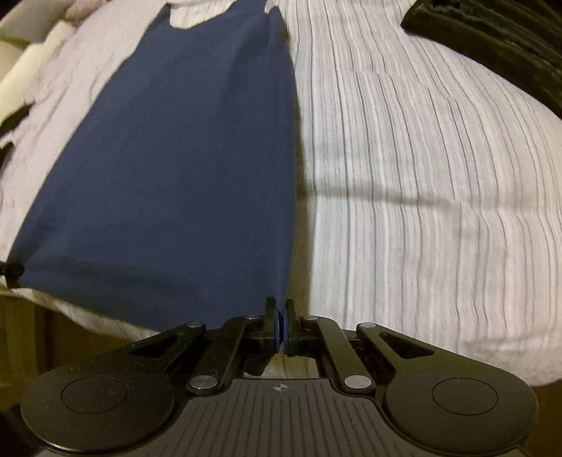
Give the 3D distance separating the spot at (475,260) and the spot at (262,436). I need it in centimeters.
Estimated: 21.7 centimeters.
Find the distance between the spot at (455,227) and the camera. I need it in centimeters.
Roughly 18.6 centimeters.
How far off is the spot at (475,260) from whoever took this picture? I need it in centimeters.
Close to 17.7 centimeters.
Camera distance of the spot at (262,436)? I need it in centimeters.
Somewhere near 3.9 centimeters.
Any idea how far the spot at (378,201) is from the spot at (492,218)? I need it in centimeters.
Around 11.1 centimeters.
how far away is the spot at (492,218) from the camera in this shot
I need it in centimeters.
About 17.6 centimeters from the camera.
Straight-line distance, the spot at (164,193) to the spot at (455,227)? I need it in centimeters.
The distance is about 24.1 centimeters.
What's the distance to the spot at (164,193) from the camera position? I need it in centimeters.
18.9 centimeters from the camera.
